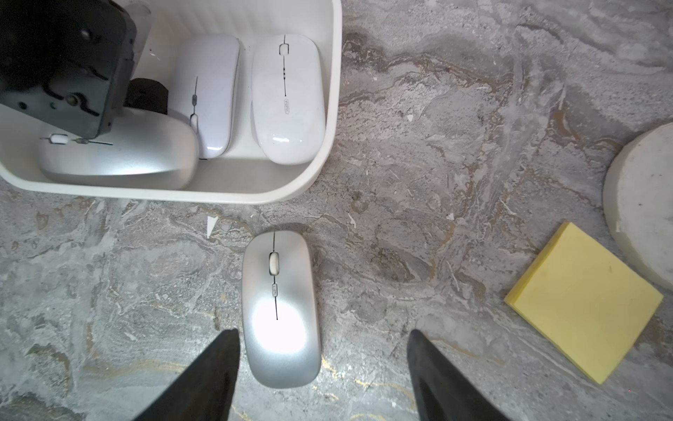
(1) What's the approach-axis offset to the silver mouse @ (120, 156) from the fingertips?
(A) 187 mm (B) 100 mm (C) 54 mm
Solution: (B)
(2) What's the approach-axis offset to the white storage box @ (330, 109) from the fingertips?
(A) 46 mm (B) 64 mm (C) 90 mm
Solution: (C)
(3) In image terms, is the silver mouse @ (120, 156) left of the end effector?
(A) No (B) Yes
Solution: (B)
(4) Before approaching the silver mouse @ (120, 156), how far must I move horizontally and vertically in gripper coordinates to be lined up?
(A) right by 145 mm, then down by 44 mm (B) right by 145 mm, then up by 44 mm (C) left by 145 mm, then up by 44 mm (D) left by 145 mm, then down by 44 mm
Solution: (C)
